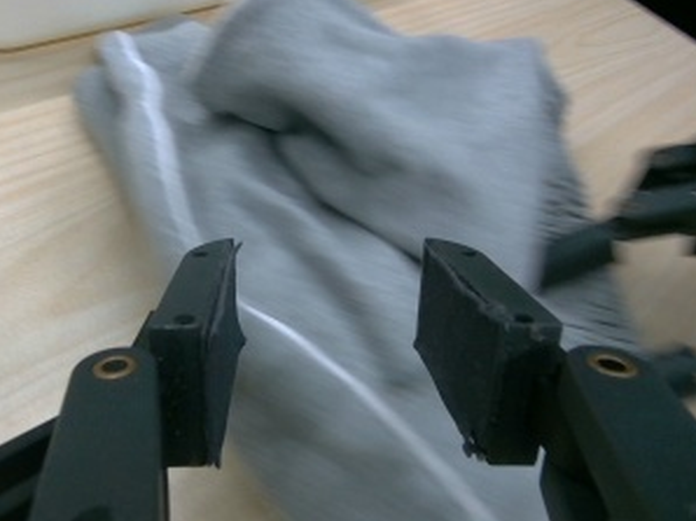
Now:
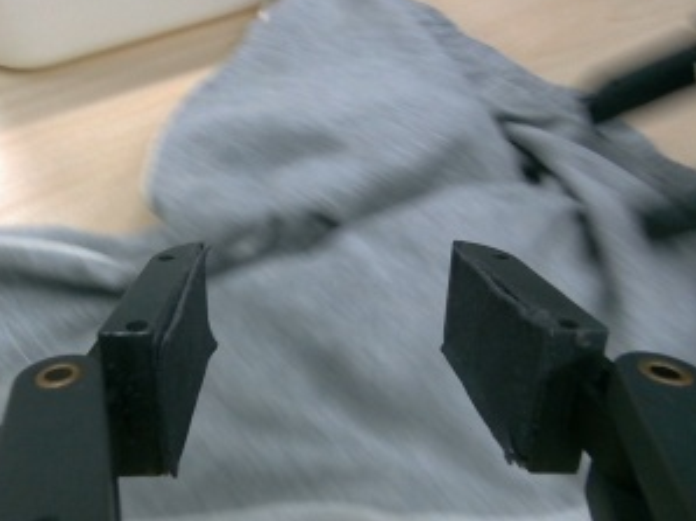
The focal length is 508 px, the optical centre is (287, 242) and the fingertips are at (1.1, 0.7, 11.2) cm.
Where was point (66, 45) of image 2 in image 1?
[35, 26]
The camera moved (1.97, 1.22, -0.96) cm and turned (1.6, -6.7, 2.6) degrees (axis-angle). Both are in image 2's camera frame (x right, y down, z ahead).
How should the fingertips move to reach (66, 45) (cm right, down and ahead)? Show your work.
In image 1: (35, 26)
Lens distortion: small
Without the rotation = (35, 26) rotated by (-1.6, 6.7, -2.6) degrees = (99, 62)
Disparity in x = 99 - 66 = 33 px
Pixels from centre = 99 - 287 = -188 px
Depth = (focal length · move right - pixels from centre · move ahead) / disparity = (508 · 1.97 - (-188) · (-0.96)) / 33 = (1000.76 - 180.48) / 33 = 820.28 / 33 = 24.9 cm
Right of the camera = (x - centre x) · depth / focal length = (66 - 287) · 24.9 / 508 = -10.8 cm
Down from the camera = (y - centre y) · depth / focal length = (45 - 242) · 24.9 / 508 = -9.7 cm
Offset = (right, down, depth) - fingertips = (-10.8, -9.7, 24.9) - (1.1, 0.7, 11.2) = (-11.9, -10.4, 13.7) cm
If I closed now, would that point be between the fingertips? no
